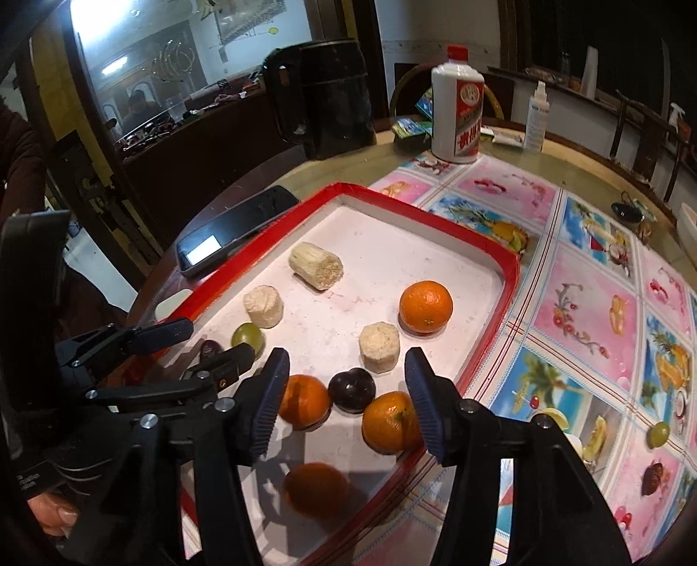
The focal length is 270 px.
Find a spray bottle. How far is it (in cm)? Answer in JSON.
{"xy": [536, 118], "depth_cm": 35.1}
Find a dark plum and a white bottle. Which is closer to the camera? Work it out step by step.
Dark plum: pixel (352, 390), depth ≈ 14.5 cm
White bottle: pixel (458, 113), depth ≈ 28.5 cm
Compare the depths: 14.5 < 28.5
Answer: dark plum
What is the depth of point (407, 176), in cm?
33.2
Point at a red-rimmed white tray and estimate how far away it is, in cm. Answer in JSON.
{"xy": [501, 305], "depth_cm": 17.4}
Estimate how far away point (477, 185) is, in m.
0.306
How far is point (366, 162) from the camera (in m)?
0.376
